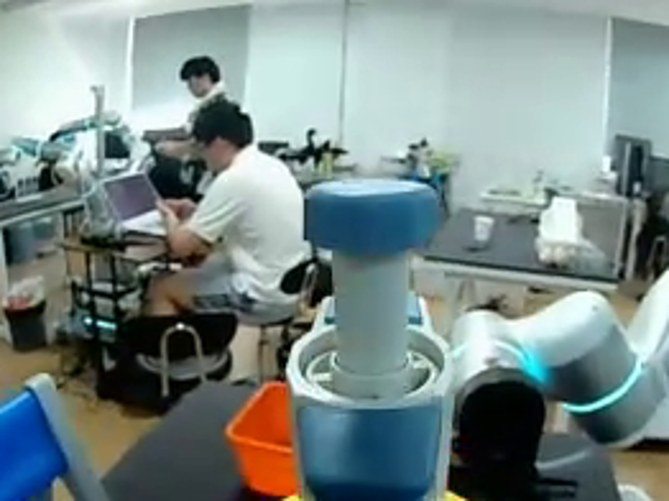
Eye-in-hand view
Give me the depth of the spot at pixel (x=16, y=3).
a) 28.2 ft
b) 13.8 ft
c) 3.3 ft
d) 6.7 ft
b
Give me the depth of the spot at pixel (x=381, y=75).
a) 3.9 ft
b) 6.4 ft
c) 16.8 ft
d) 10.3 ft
c
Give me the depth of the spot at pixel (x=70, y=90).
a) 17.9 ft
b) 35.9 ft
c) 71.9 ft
a
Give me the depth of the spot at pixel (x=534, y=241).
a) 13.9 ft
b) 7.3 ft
b
